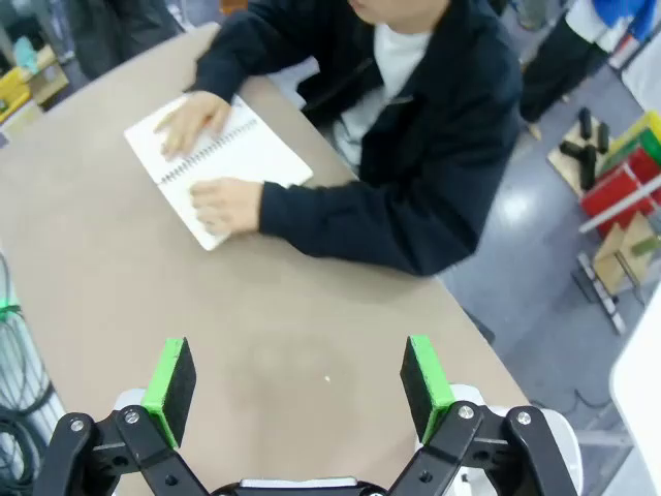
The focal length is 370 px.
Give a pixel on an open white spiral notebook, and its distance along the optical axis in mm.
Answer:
[217, 154], 589 mm

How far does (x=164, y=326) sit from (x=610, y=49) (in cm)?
185.3

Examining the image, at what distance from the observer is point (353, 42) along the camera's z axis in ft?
1.94

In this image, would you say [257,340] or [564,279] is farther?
[564,279]

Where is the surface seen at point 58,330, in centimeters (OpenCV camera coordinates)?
(-42.3, 11.3, 47.0)

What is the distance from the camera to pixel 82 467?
0.07m

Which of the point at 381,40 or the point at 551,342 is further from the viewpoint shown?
the point at 551,342

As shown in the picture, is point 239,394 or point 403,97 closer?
point 239,394

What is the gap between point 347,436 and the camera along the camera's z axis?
48.5 centimetres

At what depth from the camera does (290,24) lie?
608 millimetres

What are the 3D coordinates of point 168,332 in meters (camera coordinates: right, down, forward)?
(-0.231, 0.107, 0.498)

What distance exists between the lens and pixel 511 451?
0.271 feet

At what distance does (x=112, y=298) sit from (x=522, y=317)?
5.198ft

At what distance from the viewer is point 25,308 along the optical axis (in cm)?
46.9

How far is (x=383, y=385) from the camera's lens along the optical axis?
0.51 metres

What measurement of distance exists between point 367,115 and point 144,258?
19.30 inches

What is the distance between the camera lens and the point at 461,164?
47.2 centimetres

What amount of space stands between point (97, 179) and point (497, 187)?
637 mm
